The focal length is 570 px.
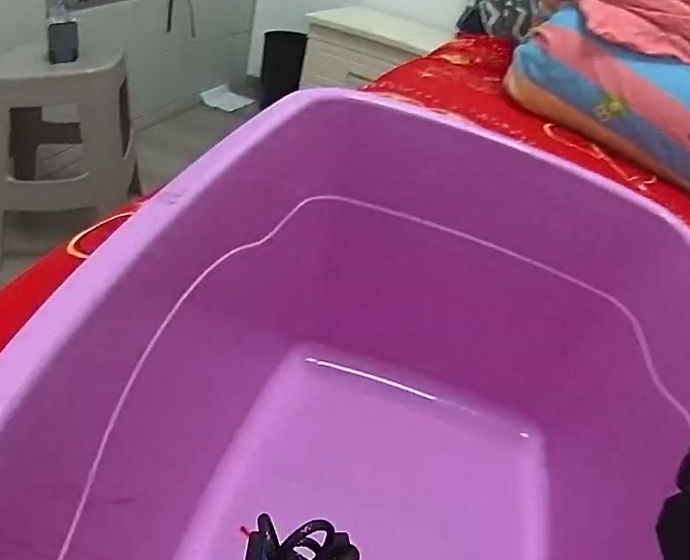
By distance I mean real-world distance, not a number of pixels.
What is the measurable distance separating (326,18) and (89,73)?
2.892ft

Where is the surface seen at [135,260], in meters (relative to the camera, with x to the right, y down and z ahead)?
(-0.062, -0.007, 0.162)

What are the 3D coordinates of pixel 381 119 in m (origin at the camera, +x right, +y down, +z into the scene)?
(0.021, -0.092, 0.316)

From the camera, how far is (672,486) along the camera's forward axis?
0.711ft

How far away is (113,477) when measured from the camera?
0.17 meters

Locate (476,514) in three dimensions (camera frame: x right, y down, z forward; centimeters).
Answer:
(8.4, 14.1, 32.3)

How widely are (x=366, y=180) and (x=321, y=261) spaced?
60 mm

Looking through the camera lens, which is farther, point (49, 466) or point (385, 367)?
point (385, 367)

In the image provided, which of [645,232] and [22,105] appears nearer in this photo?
[645,232]

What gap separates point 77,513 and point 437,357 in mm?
277

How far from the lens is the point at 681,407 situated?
0.778 ft

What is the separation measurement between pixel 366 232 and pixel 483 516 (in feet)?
0.62

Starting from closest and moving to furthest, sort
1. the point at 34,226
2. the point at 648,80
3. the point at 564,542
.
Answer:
the point at 564,542 < the point at 648,80 < the point at 34,226

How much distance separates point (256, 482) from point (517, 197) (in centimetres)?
22.4

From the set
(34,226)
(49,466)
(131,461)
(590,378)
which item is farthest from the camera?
(34,226)

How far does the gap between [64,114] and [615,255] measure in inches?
50.47

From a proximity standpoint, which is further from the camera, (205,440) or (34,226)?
(34,226)

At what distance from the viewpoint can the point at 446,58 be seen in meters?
1.29

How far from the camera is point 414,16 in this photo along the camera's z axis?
1.91 m

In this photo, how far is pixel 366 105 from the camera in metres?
0.31

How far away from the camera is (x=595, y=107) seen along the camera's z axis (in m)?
0.98

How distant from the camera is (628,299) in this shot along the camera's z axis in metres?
0.32

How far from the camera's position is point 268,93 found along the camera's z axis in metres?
2.07
